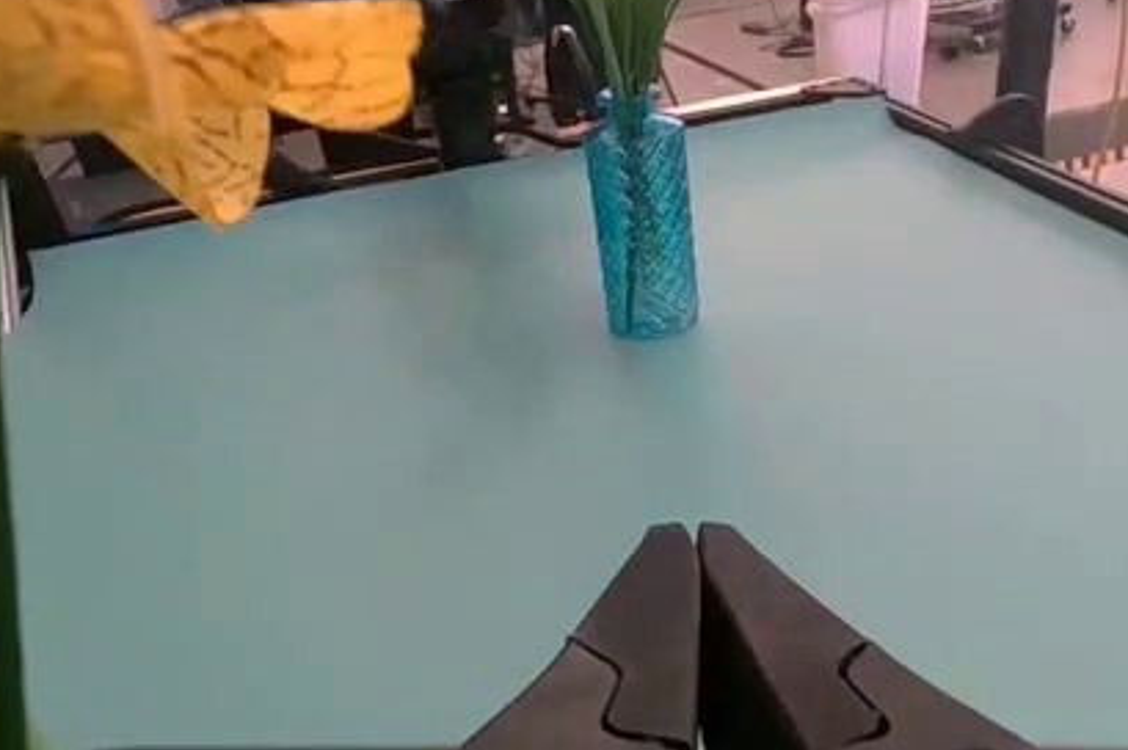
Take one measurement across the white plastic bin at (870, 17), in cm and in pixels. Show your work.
Real size: about 41.5 cm
Edge pixels: (810, 15), (925, 29)
Apparent size = sqrt((925 - 810)^2 + (29 - 15)^2) = 116 px
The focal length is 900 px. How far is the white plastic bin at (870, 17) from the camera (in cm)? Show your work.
Depth = focal length * real size / apparent size = 900 * 41.5 / 116 = 322.0 cm
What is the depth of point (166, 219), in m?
0.78
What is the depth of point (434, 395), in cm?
48.7
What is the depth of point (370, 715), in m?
0.30
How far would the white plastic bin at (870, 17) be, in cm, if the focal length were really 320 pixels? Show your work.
Depth = focal length * real size / apparent size = 320 * 41.5 / 116 = 114.5 cm
